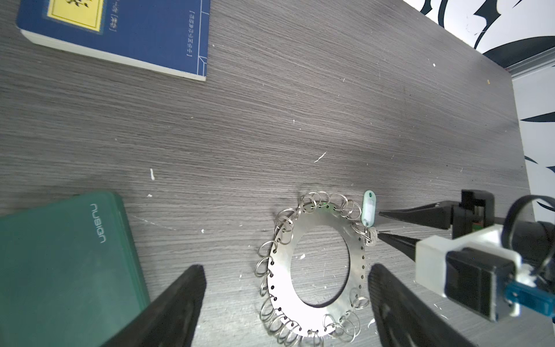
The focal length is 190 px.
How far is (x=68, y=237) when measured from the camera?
13.2 centimetres

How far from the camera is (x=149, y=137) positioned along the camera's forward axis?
18.1 centimetres

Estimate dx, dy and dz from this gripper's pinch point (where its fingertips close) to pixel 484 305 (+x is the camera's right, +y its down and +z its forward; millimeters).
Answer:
(120, 28, 22)

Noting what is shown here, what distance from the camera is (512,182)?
48.4cm

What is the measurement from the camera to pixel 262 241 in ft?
0.69

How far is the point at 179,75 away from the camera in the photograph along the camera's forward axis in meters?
0.20

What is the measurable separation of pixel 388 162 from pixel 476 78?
0.41 metres

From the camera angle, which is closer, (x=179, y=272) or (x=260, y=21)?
(x=179, y=272)

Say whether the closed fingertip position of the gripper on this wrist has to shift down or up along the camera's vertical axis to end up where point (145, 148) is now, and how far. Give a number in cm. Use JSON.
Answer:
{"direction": "up", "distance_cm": 6.6}

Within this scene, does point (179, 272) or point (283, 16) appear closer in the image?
point (179, 272)

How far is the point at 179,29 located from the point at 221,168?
0.449 ft

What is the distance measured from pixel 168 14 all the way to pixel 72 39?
8.1 cm

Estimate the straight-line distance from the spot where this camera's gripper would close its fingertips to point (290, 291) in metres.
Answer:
0.15

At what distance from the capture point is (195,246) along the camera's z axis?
7.27 inches

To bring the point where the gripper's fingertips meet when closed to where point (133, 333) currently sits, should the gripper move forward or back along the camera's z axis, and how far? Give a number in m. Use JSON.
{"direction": "back", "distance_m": 0.037}

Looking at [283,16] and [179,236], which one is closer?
[179,236]

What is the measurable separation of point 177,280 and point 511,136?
0.80m

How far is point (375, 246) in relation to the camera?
0.903 feet

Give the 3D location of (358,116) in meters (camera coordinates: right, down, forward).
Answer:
(0.113, -0.070, 0.296)

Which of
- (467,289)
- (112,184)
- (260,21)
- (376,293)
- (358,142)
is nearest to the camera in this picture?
(376,293)

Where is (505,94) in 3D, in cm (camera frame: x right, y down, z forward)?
(62.0, -18.6, 54.3)

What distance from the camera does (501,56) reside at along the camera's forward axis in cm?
56.9

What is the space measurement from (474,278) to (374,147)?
205 mm

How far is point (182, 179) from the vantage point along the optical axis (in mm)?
188

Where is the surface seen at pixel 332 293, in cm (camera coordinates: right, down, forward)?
(5.8, 14.6, 23.7)

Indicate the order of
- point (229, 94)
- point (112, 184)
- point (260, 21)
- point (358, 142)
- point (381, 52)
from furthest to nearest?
point (381, 52), point (358, 142), point (260, 21), point (229, 94), point (112, 184)

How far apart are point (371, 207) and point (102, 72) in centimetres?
33.4
